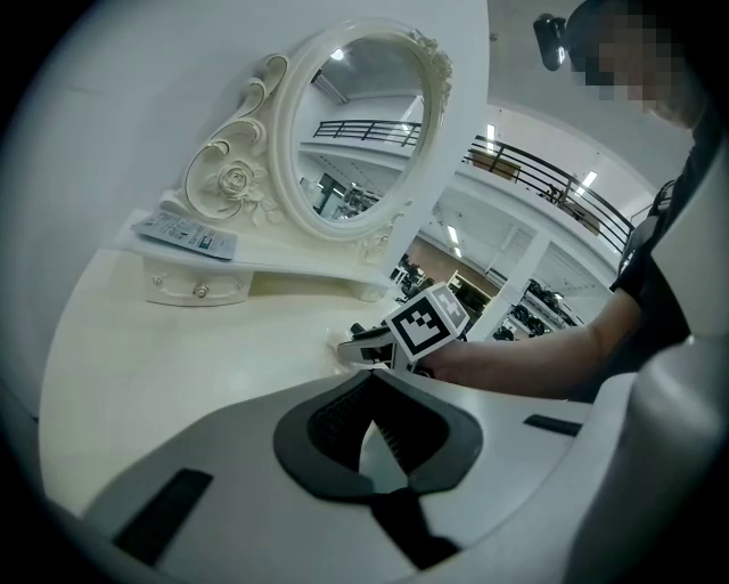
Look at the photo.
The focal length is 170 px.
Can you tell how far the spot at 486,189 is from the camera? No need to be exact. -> Roughly 212 centimetres.
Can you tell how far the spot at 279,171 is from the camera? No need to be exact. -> Roughly 27 centimetres.
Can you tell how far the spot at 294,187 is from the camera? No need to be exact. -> Roughly 31 centimetres.
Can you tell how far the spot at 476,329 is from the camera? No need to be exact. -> Roughly 222 centimetres.
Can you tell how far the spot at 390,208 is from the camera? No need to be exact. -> Roughly 59 centimetres.
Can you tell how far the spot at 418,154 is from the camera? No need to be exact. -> Roughly 54 centimetres.
